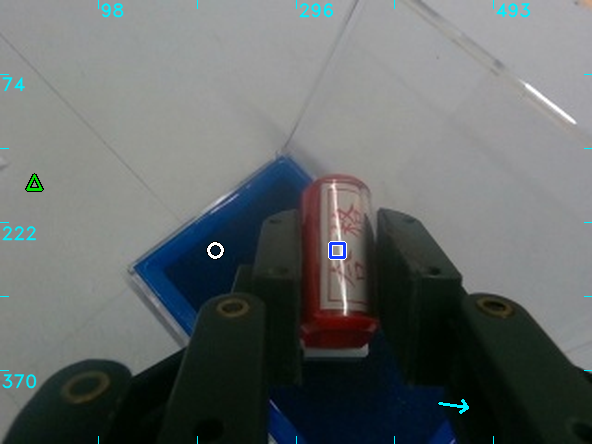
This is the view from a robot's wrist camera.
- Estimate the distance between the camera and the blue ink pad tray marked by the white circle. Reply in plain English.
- Somewhere near 0.168m.
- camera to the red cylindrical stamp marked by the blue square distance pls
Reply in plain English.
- 0.097m from the camera.
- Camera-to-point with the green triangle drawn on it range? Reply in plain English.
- 0.188m from the camera.
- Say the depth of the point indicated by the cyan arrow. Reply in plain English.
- 0.068m, roughly.
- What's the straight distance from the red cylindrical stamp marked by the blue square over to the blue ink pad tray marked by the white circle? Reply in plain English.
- Best guess: 0.083m.
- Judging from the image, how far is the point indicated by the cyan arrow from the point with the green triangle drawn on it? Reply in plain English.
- Estimated: 0.199m.
